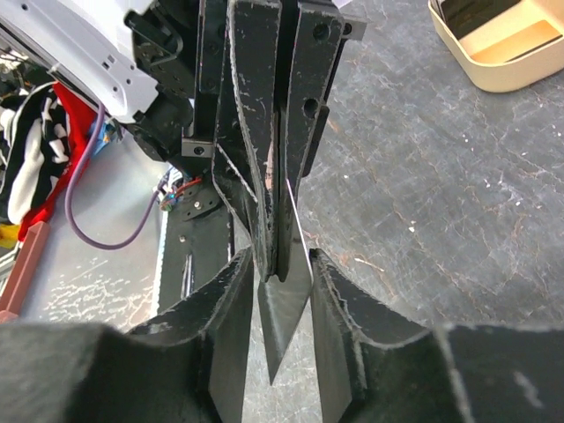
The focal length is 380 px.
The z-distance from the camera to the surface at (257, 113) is 17.0 cm.
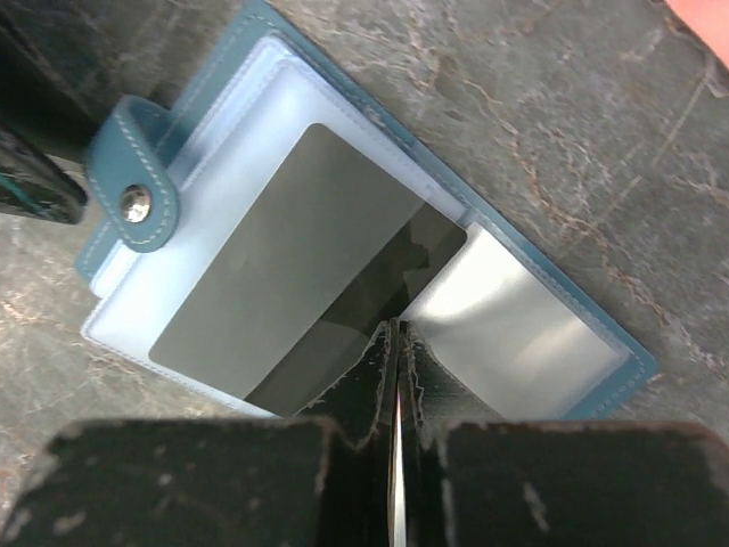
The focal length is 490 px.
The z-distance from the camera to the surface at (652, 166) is 13.2 cm.
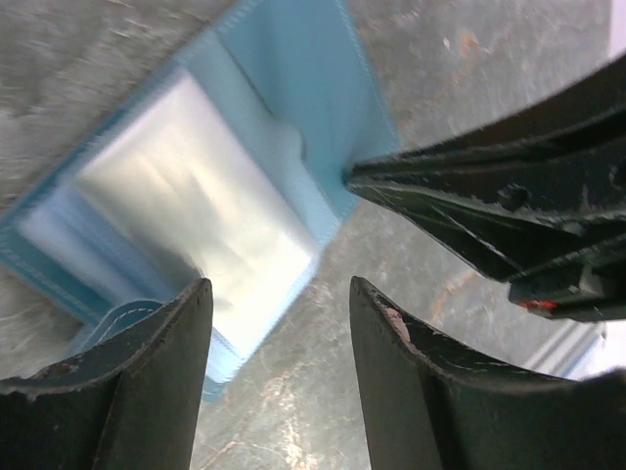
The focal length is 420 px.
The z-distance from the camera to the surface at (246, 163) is 15.7 cm.
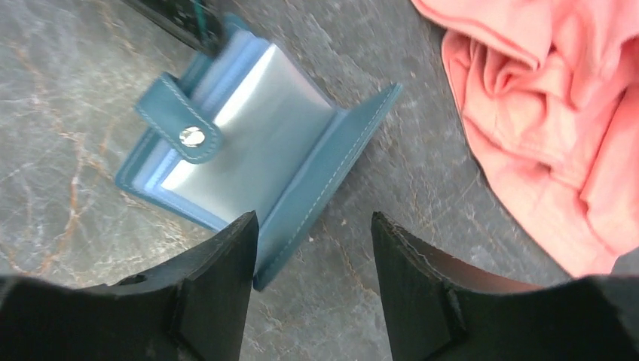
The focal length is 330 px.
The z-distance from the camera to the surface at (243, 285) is 11.7 cm.
